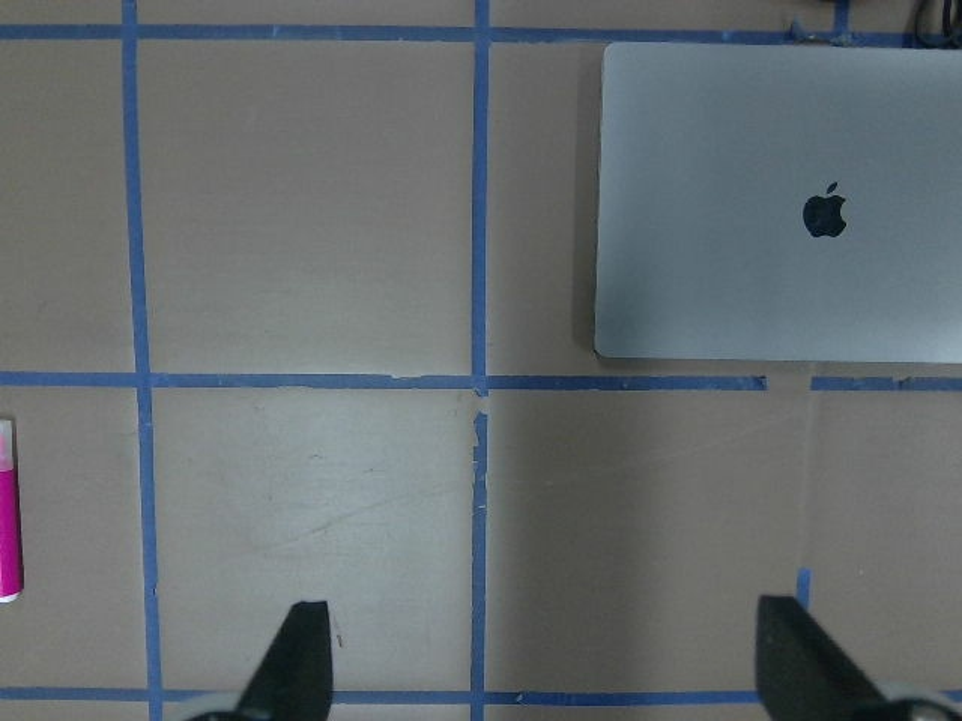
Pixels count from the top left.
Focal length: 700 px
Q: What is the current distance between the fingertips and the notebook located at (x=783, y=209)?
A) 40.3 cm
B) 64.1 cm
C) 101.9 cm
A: A
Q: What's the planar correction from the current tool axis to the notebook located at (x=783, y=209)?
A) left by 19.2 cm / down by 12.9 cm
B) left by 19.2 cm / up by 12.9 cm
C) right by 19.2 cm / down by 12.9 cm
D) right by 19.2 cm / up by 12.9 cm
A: D
